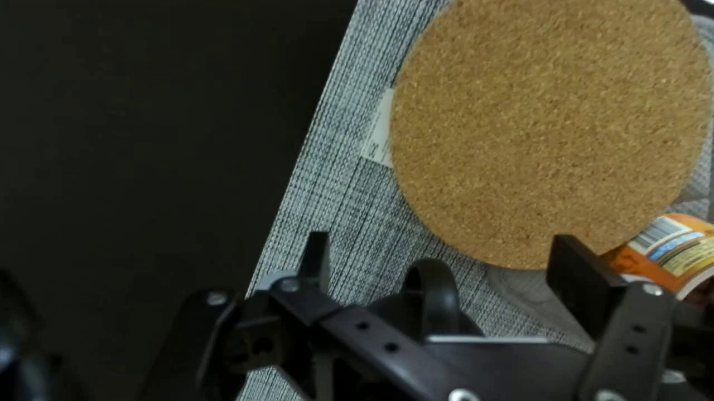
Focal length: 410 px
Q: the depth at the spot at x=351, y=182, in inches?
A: around 10.0 inches
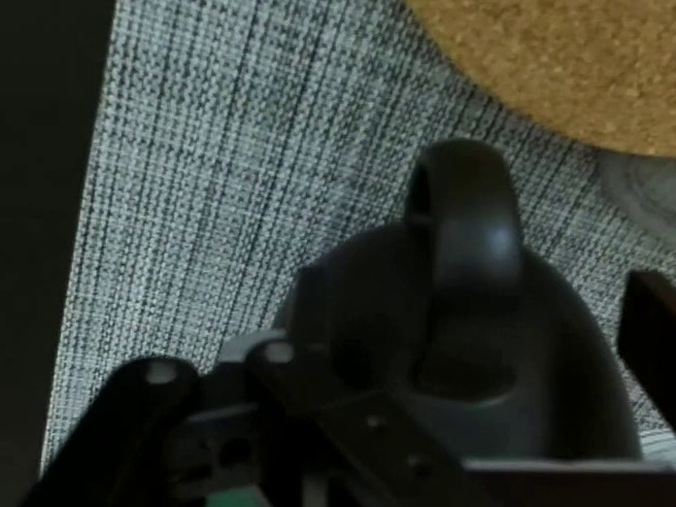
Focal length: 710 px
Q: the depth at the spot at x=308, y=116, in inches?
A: around 8.0 inches
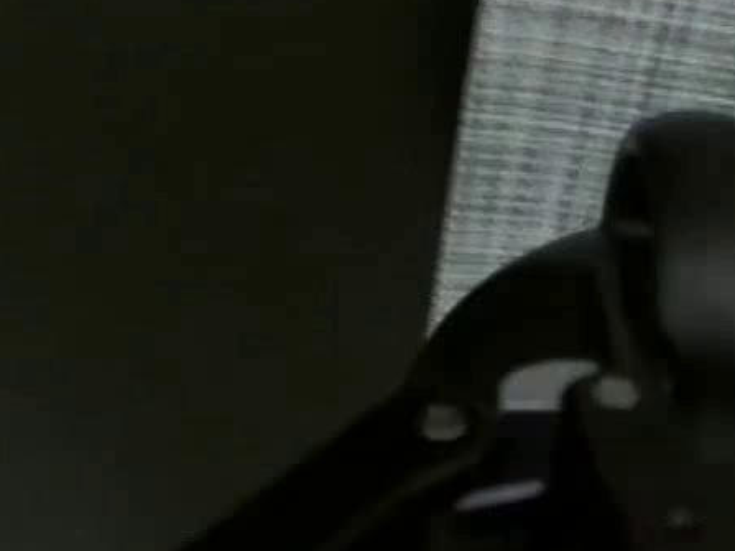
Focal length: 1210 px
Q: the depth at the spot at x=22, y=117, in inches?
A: around 10.5 inches
